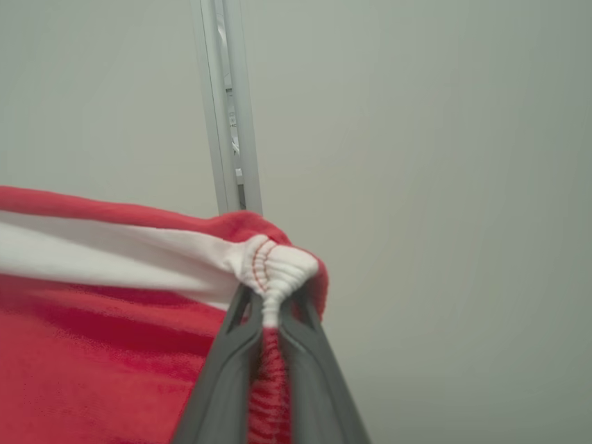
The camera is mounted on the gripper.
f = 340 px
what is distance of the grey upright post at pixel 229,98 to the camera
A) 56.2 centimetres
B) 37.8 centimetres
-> A)
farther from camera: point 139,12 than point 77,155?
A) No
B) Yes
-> A)
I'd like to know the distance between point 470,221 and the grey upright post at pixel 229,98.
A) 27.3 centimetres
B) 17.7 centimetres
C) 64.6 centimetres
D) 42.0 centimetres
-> D)
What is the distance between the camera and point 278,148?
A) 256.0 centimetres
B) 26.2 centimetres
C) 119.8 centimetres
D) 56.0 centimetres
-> D)
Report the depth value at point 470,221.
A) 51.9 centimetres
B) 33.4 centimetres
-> A)
